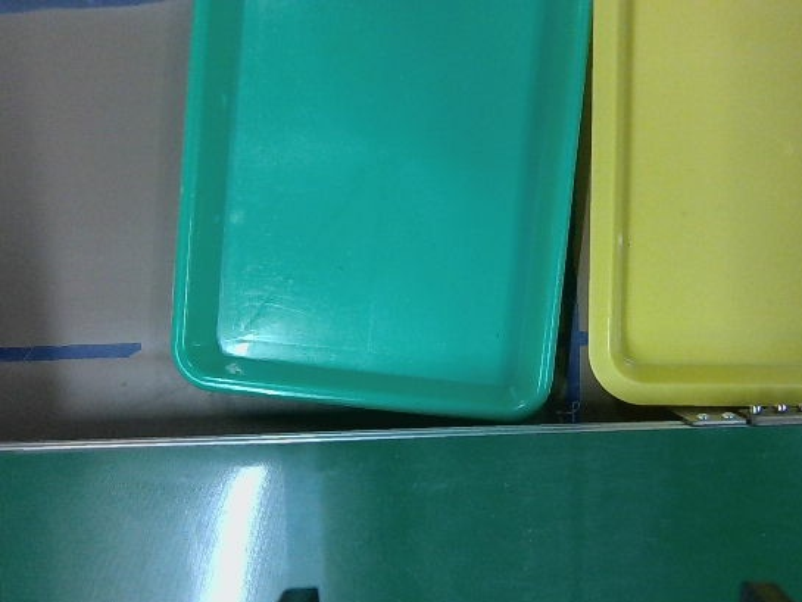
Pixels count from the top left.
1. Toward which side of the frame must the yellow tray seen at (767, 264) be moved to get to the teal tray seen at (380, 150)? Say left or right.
left
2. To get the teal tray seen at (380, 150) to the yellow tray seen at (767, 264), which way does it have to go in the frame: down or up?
down
